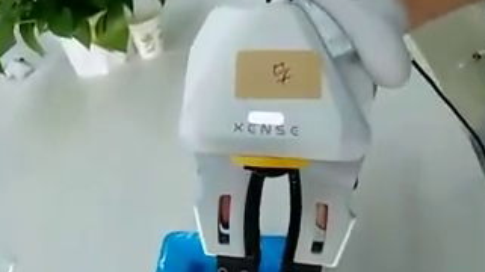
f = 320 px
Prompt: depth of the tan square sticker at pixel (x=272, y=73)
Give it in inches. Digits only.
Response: 3.5

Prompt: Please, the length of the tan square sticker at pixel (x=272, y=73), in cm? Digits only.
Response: 2.5

